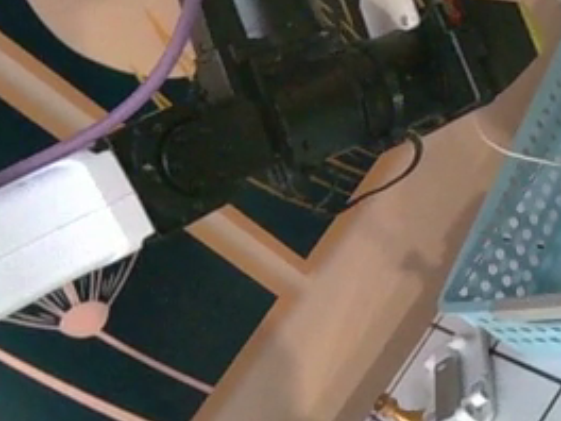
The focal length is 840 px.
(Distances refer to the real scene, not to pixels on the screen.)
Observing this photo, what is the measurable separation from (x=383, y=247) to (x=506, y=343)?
233 millimetres

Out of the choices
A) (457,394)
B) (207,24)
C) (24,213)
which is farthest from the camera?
(457,394)

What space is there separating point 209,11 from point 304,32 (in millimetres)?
50

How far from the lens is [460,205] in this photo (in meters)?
0.848

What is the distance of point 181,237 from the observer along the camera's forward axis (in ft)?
2.534

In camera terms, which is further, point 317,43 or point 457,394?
point 457,394

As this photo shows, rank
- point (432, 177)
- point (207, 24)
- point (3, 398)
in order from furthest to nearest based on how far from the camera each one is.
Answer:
1. point (432, 177)
2. point (3, 398)
3. point (207, 24)

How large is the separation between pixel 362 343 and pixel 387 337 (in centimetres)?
2.8

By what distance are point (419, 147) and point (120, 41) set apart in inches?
11.43

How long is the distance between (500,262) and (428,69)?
211 mm

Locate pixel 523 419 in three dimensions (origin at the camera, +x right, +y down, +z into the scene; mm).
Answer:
(174, 150, 578)

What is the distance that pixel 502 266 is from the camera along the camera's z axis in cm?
63.3

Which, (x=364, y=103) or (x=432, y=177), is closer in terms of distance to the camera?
(x=364, y=103)

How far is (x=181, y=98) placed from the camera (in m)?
0.762

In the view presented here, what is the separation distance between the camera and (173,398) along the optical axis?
0.782m

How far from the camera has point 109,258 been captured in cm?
42.4

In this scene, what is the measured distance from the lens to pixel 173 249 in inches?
30.34

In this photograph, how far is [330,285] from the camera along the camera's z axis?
816 mm

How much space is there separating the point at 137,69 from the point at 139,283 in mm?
187

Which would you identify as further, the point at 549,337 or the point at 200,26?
the point at 549,337

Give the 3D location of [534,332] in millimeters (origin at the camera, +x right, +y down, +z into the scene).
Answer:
(179, 86, 573)

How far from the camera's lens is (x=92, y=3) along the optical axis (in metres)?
0.737

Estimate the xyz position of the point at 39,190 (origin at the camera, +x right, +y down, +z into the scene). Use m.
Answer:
(-0.113, -0.009, 0.413)
